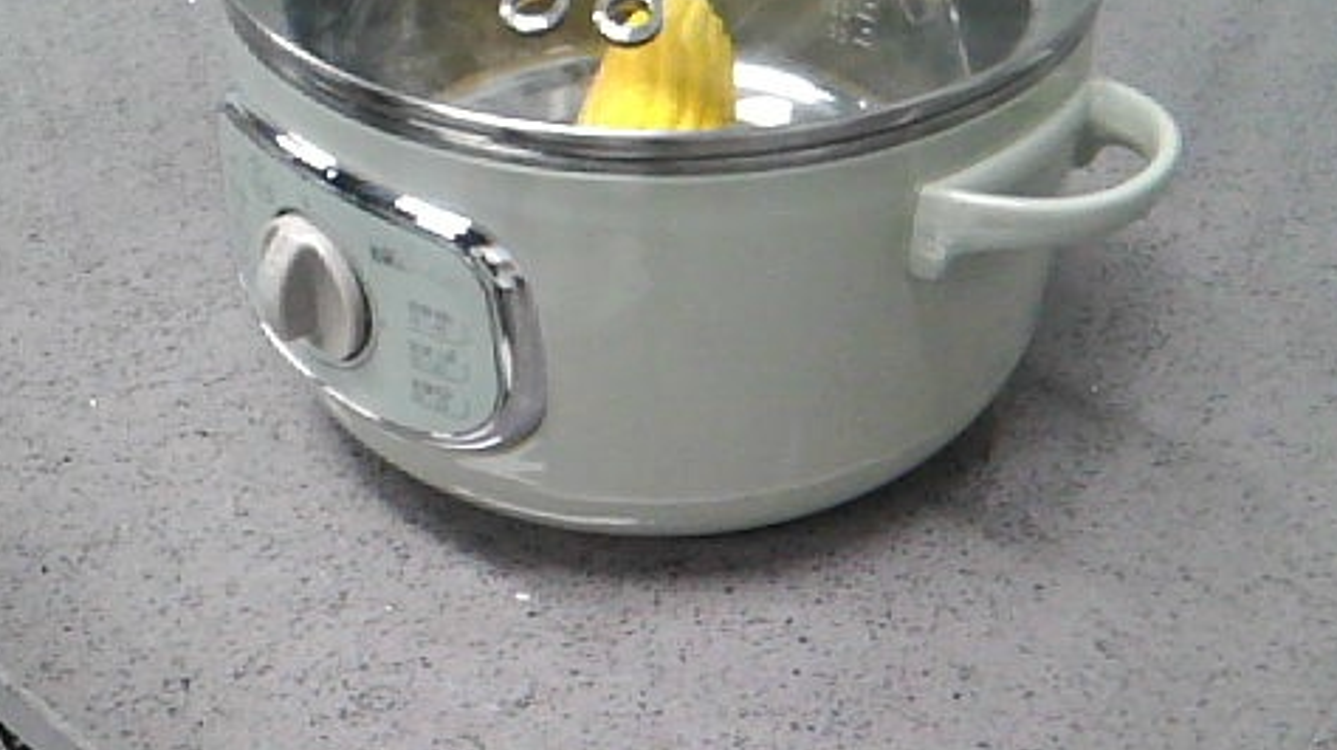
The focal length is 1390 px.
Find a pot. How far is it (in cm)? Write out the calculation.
Pixel: (619, 328)
Endpoints: (235, 226), (1121, 226)
Apparent size = 1121 − 235 = 886 px
Actual size ≈ 22.6 cm
Depth = focal length × actual size / apparent size = 1390 × 22.6 / 886 = 35.5 cm
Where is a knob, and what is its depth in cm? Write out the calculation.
Pixel: (306, 286)
Endpoints: (260, 244), (362, 346)
Apparent size = √((362 − 260)² + (346 − 244)²) = 144 px
Actual size ≈ 3.8 cm
Depth = focal length × actual size / apparent size = 1390 × 3.8 / 144 = 36.7 cm
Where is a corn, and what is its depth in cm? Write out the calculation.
Pixel: (669, 83)
Endpoints: (605, 59), (731, 59)
Apparent size = 731 − 605 = 126 px
Actual size ≈ 4.0 cm
Depth = focal length × actual size / apparent size = 1390 × 4.0 / 126 = 44.1 cm
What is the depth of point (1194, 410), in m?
0.450
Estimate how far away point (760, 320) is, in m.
0.332
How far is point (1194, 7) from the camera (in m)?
0.634
